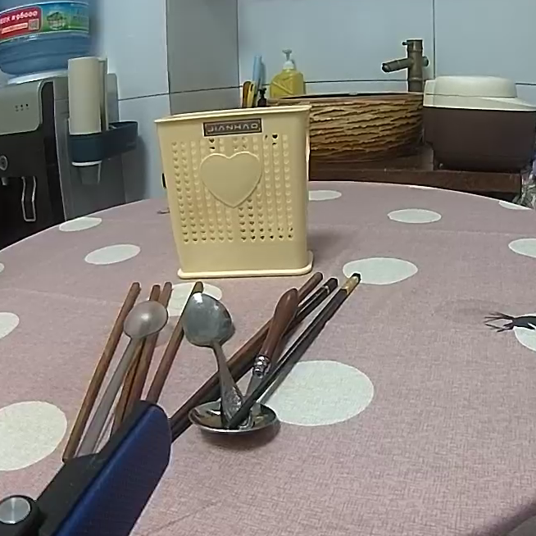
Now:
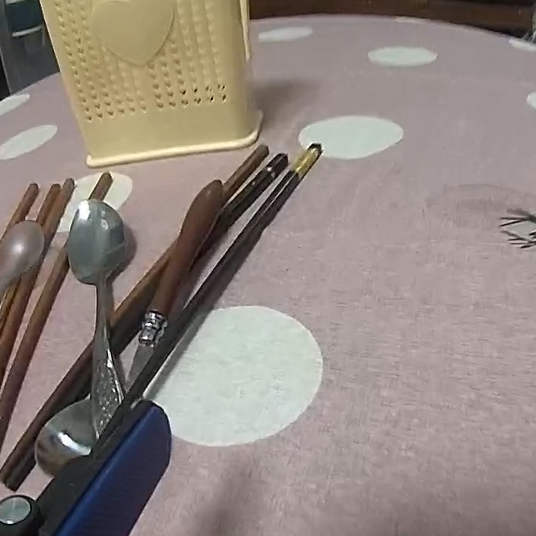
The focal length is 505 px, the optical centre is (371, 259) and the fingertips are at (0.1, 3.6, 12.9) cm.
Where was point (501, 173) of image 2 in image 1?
[487, 293]
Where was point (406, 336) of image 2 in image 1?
[423, 376]
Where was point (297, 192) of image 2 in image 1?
[347, 302]
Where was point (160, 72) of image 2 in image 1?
[246, 213]
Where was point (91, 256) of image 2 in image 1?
[207, 325]
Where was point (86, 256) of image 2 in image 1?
[203, 325]
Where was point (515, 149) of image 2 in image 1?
[497, 278]
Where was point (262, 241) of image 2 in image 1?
[326, 328]
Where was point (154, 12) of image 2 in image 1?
[247, 169]
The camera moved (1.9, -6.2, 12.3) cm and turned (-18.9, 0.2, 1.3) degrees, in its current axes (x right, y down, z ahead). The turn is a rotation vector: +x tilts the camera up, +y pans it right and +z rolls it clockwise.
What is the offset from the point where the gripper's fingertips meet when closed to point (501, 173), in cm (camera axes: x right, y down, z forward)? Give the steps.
In image 1: (487, 293)
Lens distortion: too large to triangulate
Depth by eye ≈ 29.4 cm
Right of the camera ≈ 7.9 cm
Down from the camera ≈ -5.2 cm
From the fingertips = (right, down, depth) − fingertips = (7.9, -5.2, 29.4) − (0.1, 3.6, 12.9) = (7.8, -8.8, 16.5) cm
Between the fingers? no
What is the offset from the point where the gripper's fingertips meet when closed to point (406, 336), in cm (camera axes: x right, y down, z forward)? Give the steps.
In image 1: (423, 376)
Lens distortion: small
Without the rotation = (423, 376) rotated by (18.9, -0.2, -1.3) degrees = (421, 206)
Shift in y = 206 − 336 = -130 px
Pixels from centre = 206 − 259 = -53 px
Depth = (focal length × move down − pixels from centre × move ahead) / shift = (505 × (-6.2) − (-53) × 12.3) / (-130) = (-3131 − (-651.9)) / (-130) = -2479.1 / (-130) = 19.1 cm
Right of the camera = (x − centre x) × depth / focal length = (406 − 371) × 19.1 / 505 = 1.3 cm
Down from the camera = (y − centre y) × depth / focal length = (336 − 259) × 19.1 / 505 = 2.9 cm
From the fingertips = (right, down, depth) − fingertips = (1.3, 2.9, 19.1) − (0.1, 3.6, 12.9) = (1.2, -0.7, 6.2) cm
Between the fingers? no
